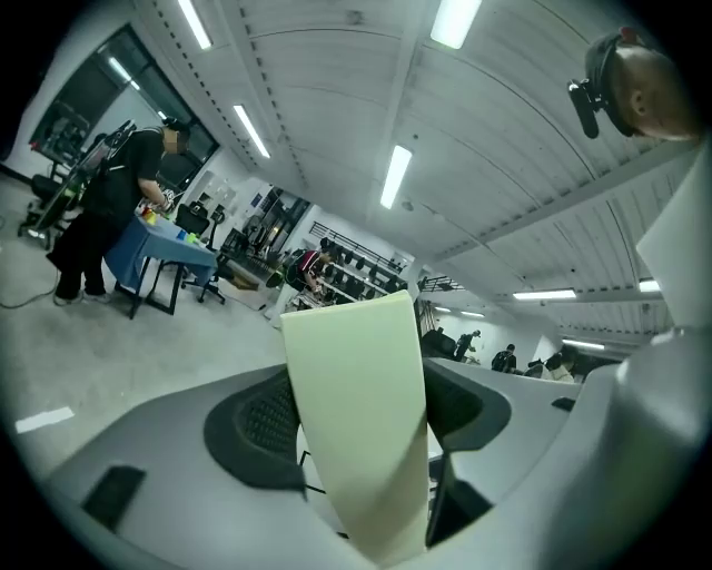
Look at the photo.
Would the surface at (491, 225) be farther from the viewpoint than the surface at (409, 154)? yep
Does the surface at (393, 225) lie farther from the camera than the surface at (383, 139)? yep
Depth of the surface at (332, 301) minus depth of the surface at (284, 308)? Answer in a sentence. From the viewpoint, the surface at (332, 301) is farther than the surface at (284, 308) by approximately 0.75 m.
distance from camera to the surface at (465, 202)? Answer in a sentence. The surface at (465, 202) has a depth from the camera of 1.98 m.
